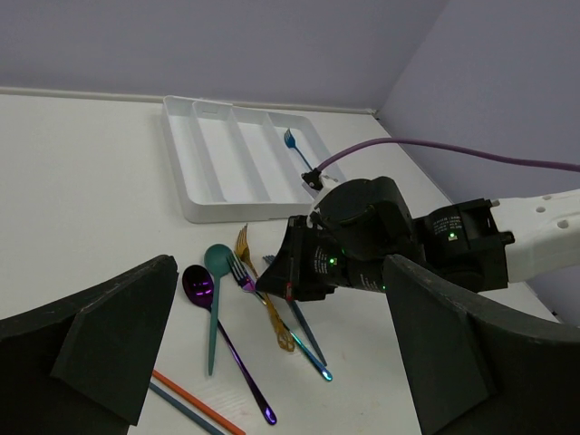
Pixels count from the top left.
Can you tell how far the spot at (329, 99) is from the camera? approx. 0.940 m
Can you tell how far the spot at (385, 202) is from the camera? approx. 0.292 m
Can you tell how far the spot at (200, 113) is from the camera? approx. 0.686 m
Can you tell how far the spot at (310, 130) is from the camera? approx. 0.789 m
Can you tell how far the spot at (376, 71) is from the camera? approx. 0.937 m
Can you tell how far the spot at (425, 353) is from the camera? approx. 0.103 m
